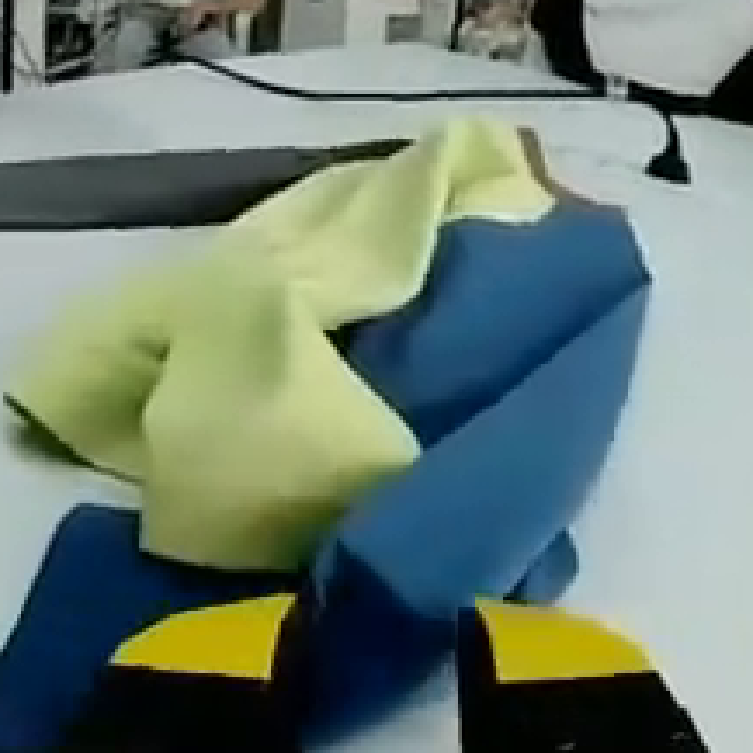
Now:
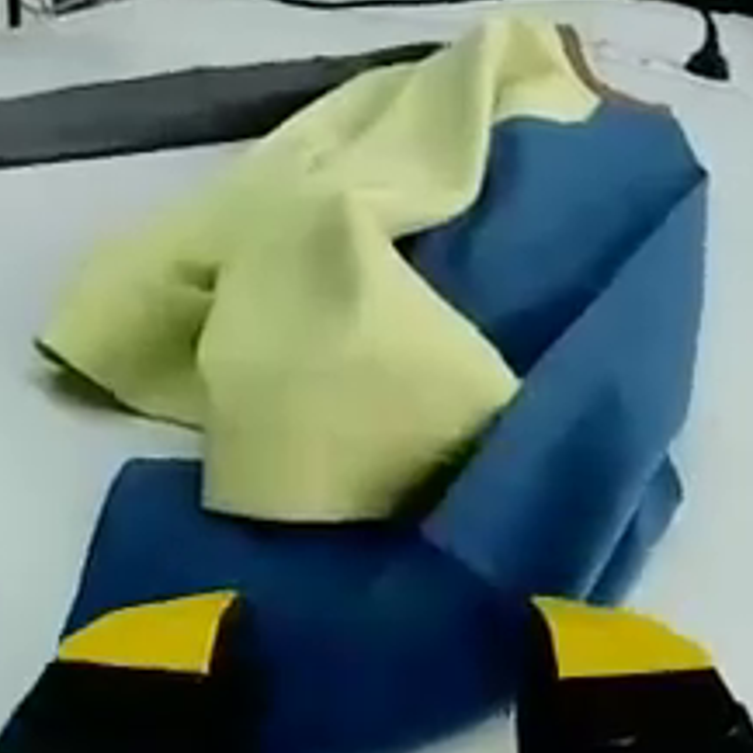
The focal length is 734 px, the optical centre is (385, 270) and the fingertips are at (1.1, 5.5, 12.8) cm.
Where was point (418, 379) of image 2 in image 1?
[334, 453]
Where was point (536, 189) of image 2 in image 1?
[477, 286]
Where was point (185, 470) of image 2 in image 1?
[126, 518]
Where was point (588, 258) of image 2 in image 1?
[517, 351]
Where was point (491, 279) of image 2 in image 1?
[422, 367]
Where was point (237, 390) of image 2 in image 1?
[176, 451]
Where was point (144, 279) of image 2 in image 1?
[104, 346]
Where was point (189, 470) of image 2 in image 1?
[129, 518]
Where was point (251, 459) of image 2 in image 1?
[183, 512]
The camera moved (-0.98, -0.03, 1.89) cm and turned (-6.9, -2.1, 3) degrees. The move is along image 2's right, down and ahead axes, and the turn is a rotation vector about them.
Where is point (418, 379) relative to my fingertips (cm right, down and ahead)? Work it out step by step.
Same point in image 1: (334, 453)
Lens distortion: small
Without the rotation = (334, 453) rotated by (6.9, 2.1, -3) degrees = (369, 363)
Shift in x = 369 - 418 = -49 px
Pixels from centre = 369 - 385 = -16 px
Depth = (focal length * move right - pixels from centre * move ahead) / shift = (734 * (-0.98) - (-16) * 1.89) / (-49) = (-719.32 - (-30.24)) / (-49) = -689.08 / (-49) = 14.1 cm
Right of the camera = (x - centre x) * depth / focal length = (418 - 385) * 14.1 / 734 = 0.6 cm
Down from the camera = (y - centre y) * depth / focal length = (379 - 270) * 14.1 / 734 = 2.1 cm
From the fingertips = (right, down, depth) - fingertips = (0.6, 2.1, 14.1) - (1.1, 5.5, 12.8) = (-0.5, -3.4, 1.3) cm
Between the fingers? no
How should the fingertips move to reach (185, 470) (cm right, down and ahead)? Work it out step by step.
Same point in image 1: (126, 518)
Lens distortion: too large to triangulate
Estimated depth ~ 14.5 cm
Right of the camera ~ -4.2 cm
Down from the camera ~ 4.2 cm
From the fingertips = (right, down, depth) - fingertips = (-4.2, 4.2, 14.5) - (1.1, 5.5, 12.8) = (-5.3, -1.3, 1.7) cm
Between the fingers? no
